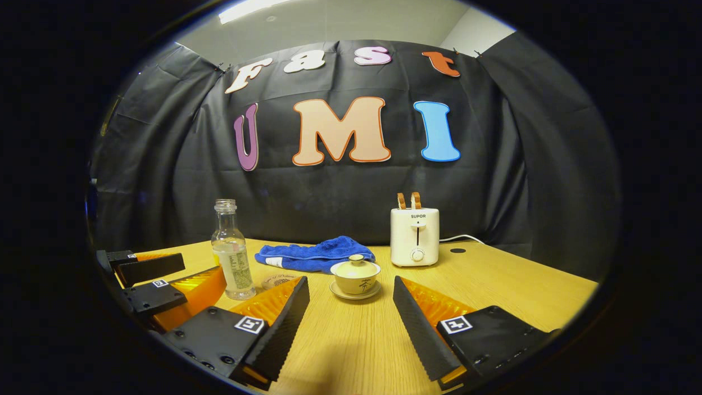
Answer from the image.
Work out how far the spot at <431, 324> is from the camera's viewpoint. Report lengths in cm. 7 centimeters.
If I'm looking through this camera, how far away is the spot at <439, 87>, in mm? 605 millimeters.
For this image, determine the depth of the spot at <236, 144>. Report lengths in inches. 28 inches.
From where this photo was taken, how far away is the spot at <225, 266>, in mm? 214 millimeters.
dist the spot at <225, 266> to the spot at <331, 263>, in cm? 26 centimeters.
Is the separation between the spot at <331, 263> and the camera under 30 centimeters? No.
